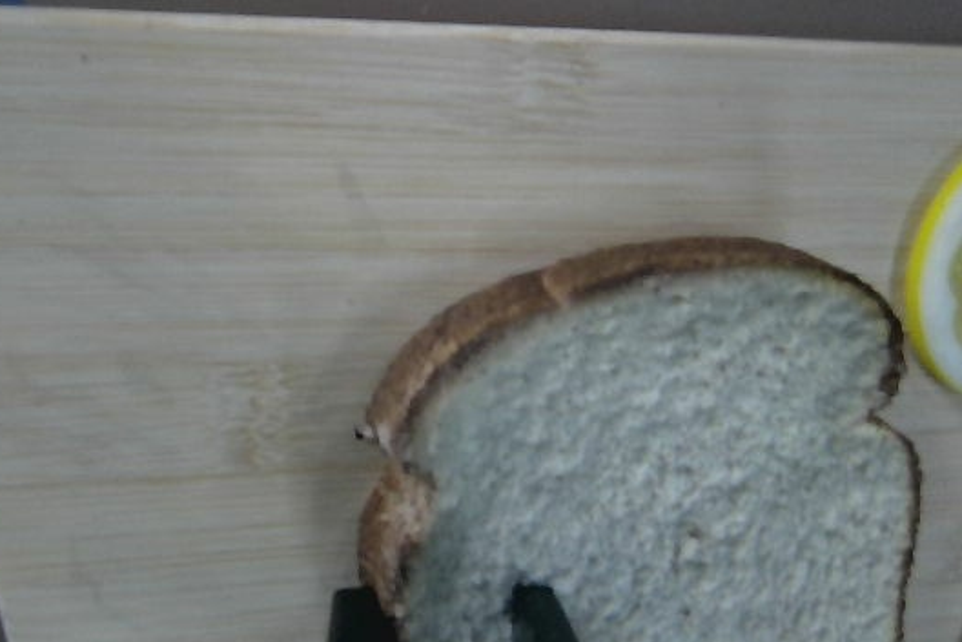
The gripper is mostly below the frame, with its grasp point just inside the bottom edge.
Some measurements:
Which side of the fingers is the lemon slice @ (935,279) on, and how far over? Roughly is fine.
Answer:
Approximately 4 inches to the right.
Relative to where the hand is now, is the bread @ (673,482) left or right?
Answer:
Right, no doubt.
